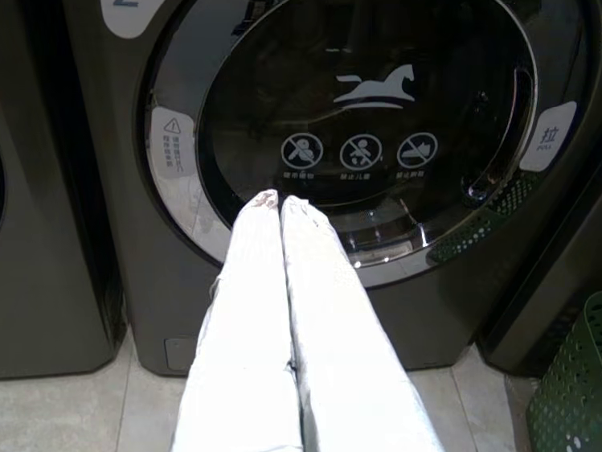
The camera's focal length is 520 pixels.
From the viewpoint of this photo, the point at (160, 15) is 52.8 cm away.
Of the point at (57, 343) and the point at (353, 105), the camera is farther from the point at (57, 343).
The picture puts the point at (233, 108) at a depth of 62.9 cm.
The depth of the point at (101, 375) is 101.8 cm.
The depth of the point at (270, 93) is 62.4 cm.
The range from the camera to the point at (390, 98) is 65.3 cm.
